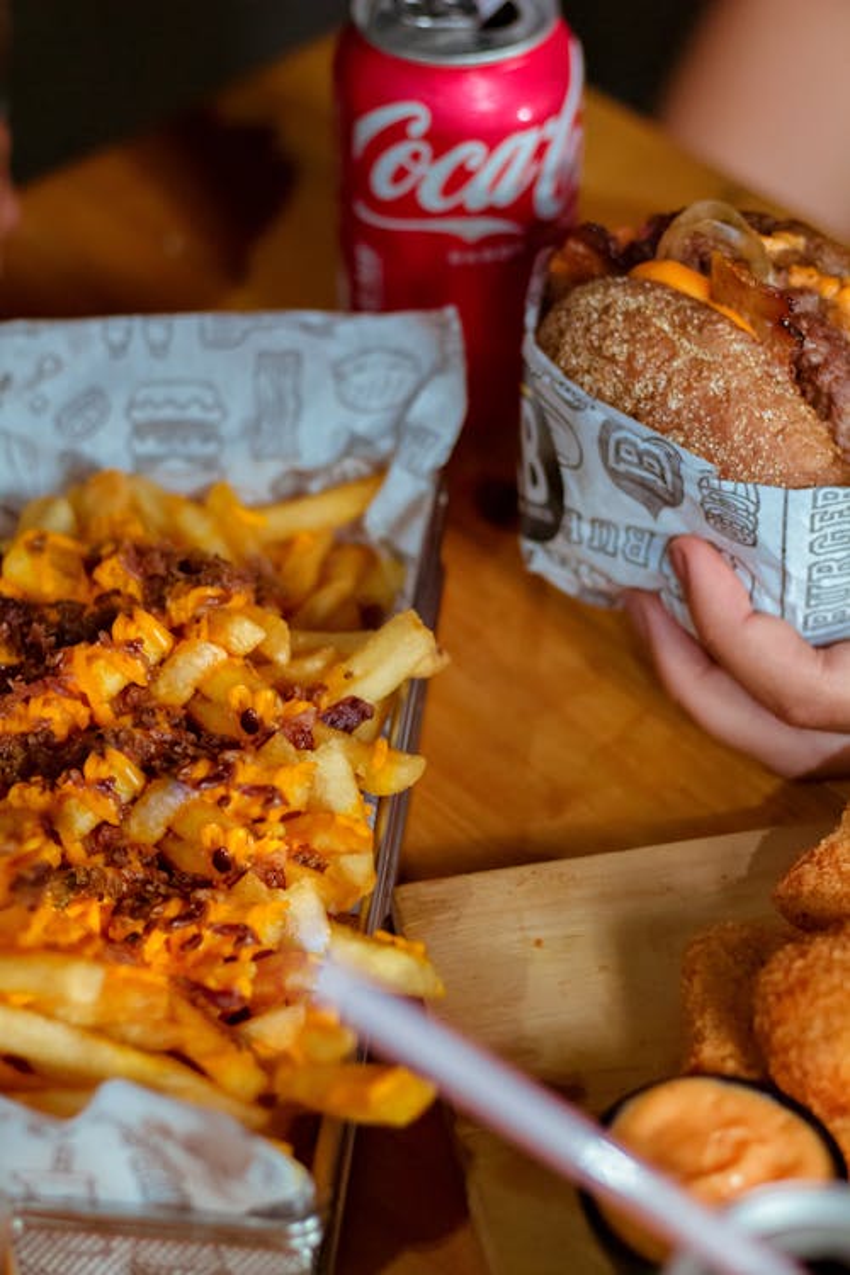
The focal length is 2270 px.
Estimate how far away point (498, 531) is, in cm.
78.8
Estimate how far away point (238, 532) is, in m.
0.71
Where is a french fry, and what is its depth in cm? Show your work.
Location: (356, 1090)
Endpoints: (276, 1082), (432, 1100)
Apparent size = √((432 - 276)² + (1100 - 1082)²) = 157 px
True size ≈ 3.8 cm
Depth = focal length × true size / apparent size = 2270 × 3.8 / 157 = 54.9 cm
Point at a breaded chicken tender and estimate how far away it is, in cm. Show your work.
Location: (726, 997)
Endpoints: (714, 1073), (738, 922)
Apparent size = √((738 - 714)² + (1073 - 922)²) = 153 px
True size ≈ 4.0 cm
Depth = focal length × true size / apparent size = 2270 × 4.0 / 153 = 59.3 cm
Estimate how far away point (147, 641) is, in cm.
63.0
